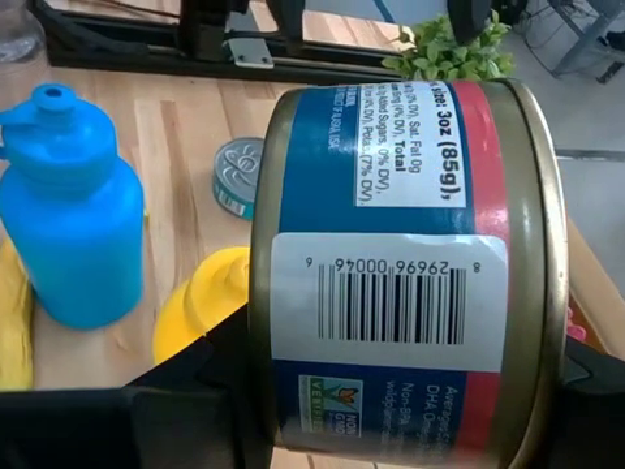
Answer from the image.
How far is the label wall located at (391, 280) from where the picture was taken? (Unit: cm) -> 5.7 centimetres
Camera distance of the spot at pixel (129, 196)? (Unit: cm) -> 25.1 centimetres
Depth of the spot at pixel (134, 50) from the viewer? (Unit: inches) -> 18.9 inches
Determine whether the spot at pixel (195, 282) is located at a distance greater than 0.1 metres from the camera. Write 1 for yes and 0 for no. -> 1
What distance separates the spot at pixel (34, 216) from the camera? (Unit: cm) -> 22.4 centimetres
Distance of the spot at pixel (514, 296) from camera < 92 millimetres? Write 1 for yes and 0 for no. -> 1
